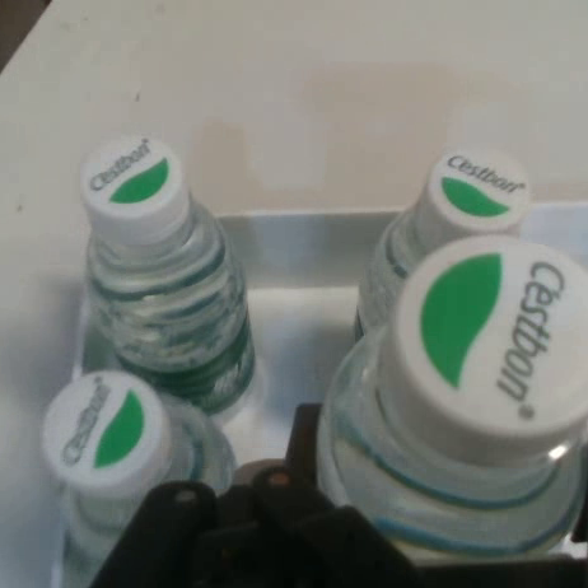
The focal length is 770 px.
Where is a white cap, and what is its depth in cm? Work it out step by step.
Pixel: (133, 181)
Edges: (119, 138), (149, 243)
Apparent size = sqrt((149 - 119)^2 + (243 - 138)^2) = 109 px
Actual size ≈ 3.4 cm
Depth = focal length * actual size / apparent size = 770 * 3.4 / 109 = 24.0 cm
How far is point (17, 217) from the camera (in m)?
0.442
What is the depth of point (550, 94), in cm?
48.6
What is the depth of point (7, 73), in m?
0.492
